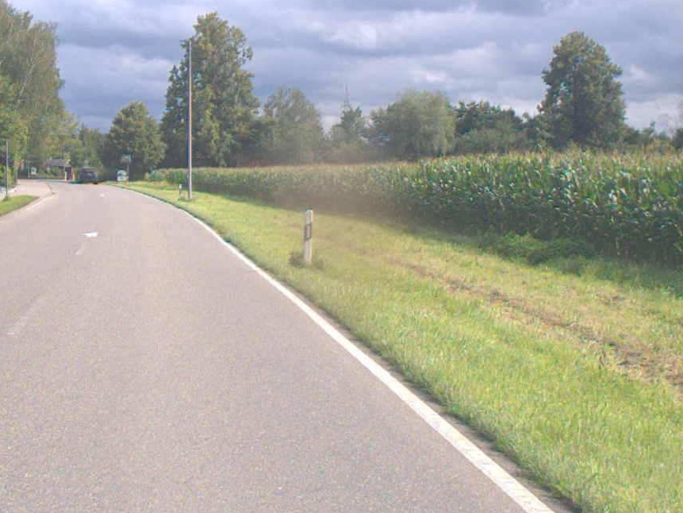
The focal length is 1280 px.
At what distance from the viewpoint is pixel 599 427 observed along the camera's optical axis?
26.7 feet

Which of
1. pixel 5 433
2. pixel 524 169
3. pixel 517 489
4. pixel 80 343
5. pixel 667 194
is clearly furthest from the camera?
pixel 524 169

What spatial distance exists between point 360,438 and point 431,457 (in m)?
0.60

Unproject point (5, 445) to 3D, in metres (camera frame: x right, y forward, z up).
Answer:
(-1.88, 7.13, -1.02)

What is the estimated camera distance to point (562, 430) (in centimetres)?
766

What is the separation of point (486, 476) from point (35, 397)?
10.9 ft

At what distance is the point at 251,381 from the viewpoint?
9.53 meters

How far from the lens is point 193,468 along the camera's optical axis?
6767 millimetres

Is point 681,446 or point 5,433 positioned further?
point 681,446

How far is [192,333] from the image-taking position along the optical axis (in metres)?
12.1

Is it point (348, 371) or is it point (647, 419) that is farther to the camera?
point (348, 371)

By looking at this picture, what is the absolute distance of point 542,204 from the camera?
1148 inches

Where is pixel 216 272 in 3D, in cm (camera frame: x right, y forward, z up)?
(-195, 1999, -24)

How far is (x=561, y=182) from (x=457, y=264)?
5.44 m

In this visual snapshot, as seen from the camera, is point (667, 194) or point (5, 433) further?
point (667, 194)

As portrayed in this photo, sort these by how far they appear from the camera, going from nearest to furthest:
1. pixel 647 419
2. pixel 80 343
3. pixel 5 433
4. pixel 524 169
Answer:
pixel 5 433 < pixel 647 419 < pixel 80 343 < pixel 524 169

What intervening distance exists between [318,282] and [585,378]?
21.5ft

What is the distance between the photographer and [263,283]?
18.0 metres

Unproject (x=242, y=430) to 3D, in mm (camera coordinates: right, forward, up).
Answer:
(-596, 7738, -990)

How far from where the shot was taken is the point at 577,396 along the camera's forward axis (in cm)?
938

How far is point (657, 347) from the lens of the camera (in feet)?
43.0

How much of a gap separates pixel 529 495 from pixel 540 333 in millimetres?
7352

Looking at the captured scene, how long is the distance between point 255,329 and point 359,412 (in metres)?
4.47
